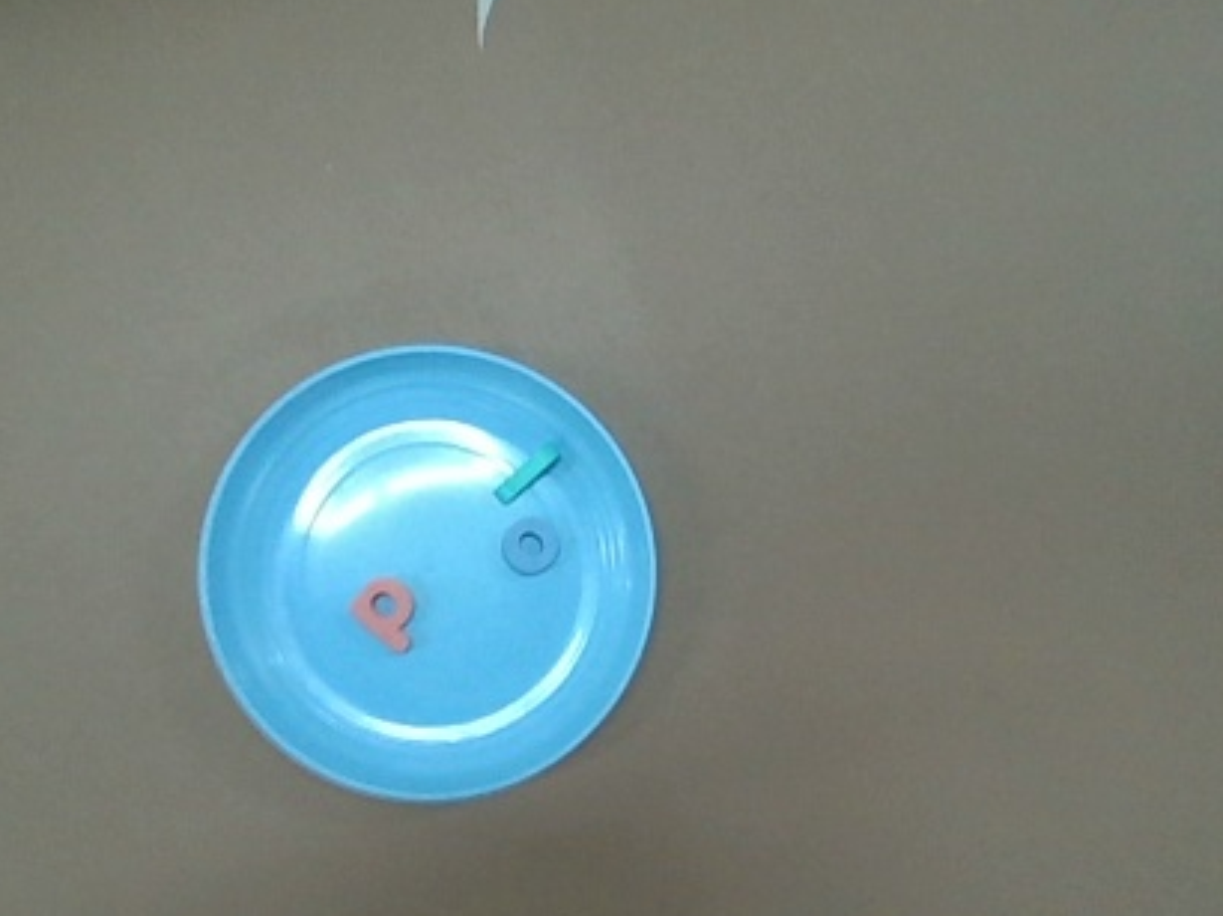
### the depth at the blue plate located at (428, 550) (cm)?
52.0cm

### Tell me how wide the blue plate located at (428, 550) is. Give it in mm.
197mm

